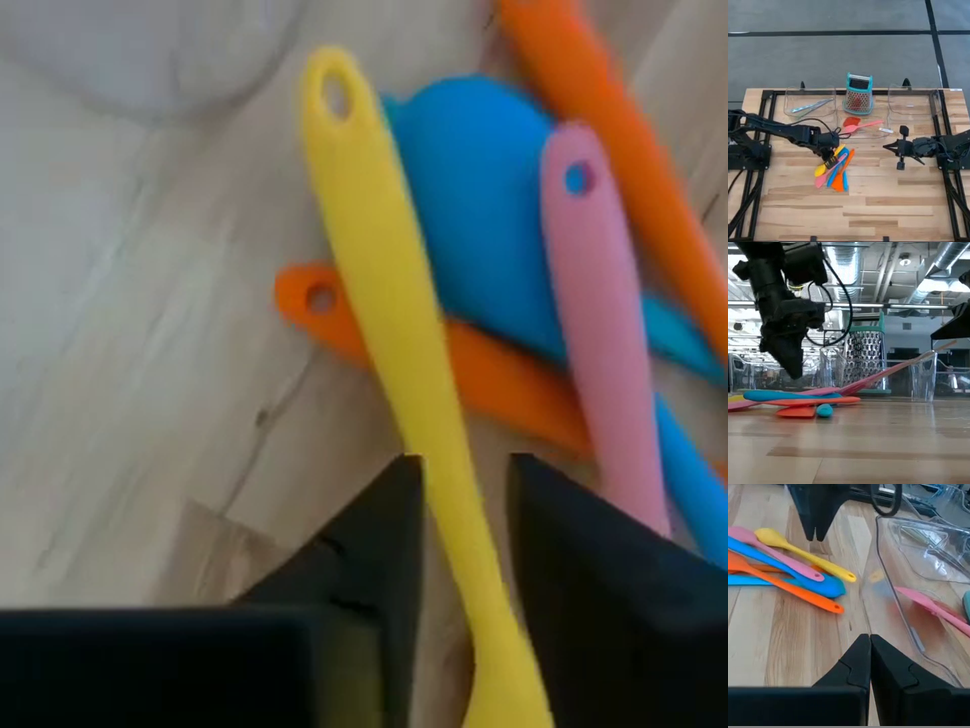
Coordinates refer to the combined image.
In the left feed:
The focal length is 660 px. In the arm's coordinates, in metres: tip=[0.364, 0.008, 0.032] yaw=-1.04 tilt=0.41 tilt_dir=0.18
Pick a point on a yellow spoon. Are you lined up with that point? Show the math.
Yellow spoon: pixel (387, 263)
Going straight down, the gripper lands at: (438, 465)
Gap right in the image ≈ -0.011 m
Gap up in the image ≈ 0.040 m
Image right, in the arm's axes = (cos(yaw), sin(yaw)) = (cos(-1.04), sin(-1.04)) = (0.506, -0.862)
Image up, in the arm's axes = (-sin(yaw), cos(yaw)) = (0.862, 0.506)
Move = gap right × image right + gap up × image up = -0.011 × (0.506, -0.862) + 0.040 × (0.862, 0.506) = (0.029, 0.030) m
New position = tip + move = (0.364, 0.008) + (0.029, 0.030) = (0.393, 0.038) m
Distance to move = √(0.029² + 0.030²) = 0.042 m
Lined up (within 0.02 m)? 0.042 ≥ 0.02, so no
